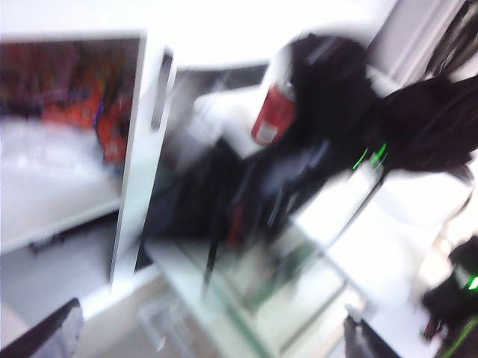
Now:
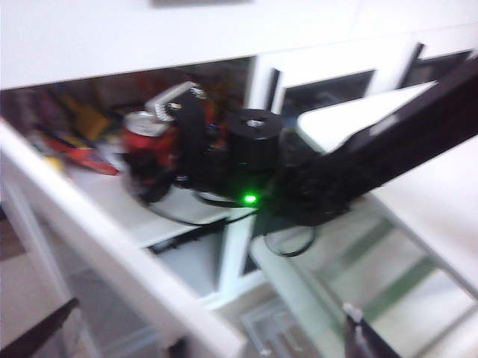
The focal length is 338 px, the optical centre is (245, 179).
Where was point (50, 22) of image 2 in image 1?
out of view
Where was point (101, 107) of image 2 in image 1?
out of view
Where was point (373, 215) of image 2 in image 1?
hidden
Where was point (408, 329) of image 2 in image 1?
[294, 310]
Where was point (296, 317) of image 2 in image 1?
[192, 310]
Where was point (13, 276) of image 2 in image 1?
out of view
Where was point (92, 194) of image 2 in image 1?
out of view
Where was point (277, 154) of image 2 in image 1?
moved
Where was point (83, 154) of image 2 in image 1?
out of view
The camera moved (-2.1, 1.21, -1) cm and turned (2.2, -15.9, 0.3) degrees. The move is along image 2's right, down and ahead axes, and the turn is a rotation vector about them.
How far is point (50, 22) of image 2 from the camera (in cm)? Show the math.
In image 1: out of view, so can't triangulate
Estimated depth ≈ 35.6 cm
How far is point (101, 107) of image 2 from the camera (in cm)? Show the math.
In image 1: out of view, so can't triangulate
Estimated depth ≈ 99.5 cm
